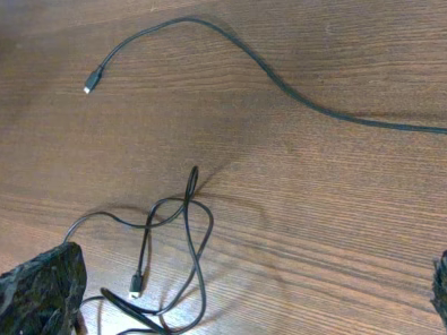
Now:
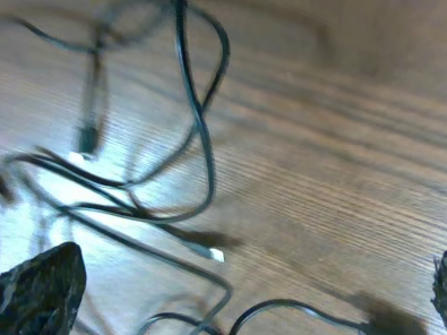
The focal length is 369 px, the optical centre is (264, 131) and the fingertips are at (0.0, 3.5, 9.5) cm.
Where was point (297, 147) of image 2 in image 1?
[254, 276]
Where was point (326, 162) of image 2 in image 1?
[270, 283]
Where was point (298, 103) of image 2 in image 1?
[253, 250]
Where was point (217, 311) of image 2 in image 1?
out of view
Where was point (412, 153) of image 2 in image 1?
[312, 273]
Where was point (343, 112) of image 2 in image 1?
[276, 253]
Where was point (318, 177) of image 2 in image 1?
[267, 293]
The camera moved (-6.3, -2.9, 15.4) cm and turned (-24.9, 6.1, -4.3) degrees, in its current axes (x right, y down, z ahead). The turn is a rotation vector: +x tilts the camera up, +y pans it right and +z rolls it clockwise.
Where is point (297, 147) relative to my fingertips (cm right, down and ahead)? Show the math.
In image 1: (254, 276)
Lens distortion: small
With the camera's turn undone = (254, 276) rotated by (24.9, -6.1, 4.3) degrees = (211, 107)
Parallax in x = 211 - 297 = -86 px
Pixels from centre = 211 - 264 = -53 px
Depth = (focal length * move right - pixels from centre * move ahead) / parallax = (369 * (-6.3) - (-53) * 15.4) / (-86) = (-2324.7 - (-816.2)) / (-86) = -1508.5 / (-86) = 17.5 cm
Right of the camera = (x - centre x) * depth / focal length = (297 - 264) * 17.5 / 369 = 1.6 cm
Down from the camera = (y - centre y) * depth / focal length = (147 - 131) * 17.5 / 369 = 0.8 cm
From the fingertips = (right, down, depth) - fingertips = (1.6, 0.8, 17.5) - (0.0, 3.5, 9.5) = (1.6, -2.7, 8.0) cm
If I closed now, would that point be between the fingertips? no
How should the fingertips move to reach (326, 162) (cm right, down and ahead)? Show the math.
In image 1: (270, 283)
Lens distortion: small
With the camera's turn undone = (270, 283) rotated by (24.9, -6.1, 4.3) degrees = (226, 114)
Parallax in x = 226 - 326 = -100 px
Pixels from centre = 226 - 264 = -38 px
Depth = (focal length * move right - pixels from centre * move ahead) / parallax = (369 * (-6.3) - (-38) * 15.4) / (-100) = (-2324.7 - (-585.2)) / (-100) = -1739.5 / (-100) = 17.4 cm
Right of the camera = (x - centre x) * depth / focal length = (326 - 264) * 17.4 / 369 = 2.9 cm
Down from the camera = (y - centre y) * depth / focal length = (162 - 131) * 17.4 / 369 = 1.5 cm
From the fingertips = (right, down, depth) - fingertips = (2.9, 1.5, 17.4) - (0.0, 3.5, 9.5) = (2.9, -2.0, 7.9) cm
If I closed now, would that point be between the fingertips? no
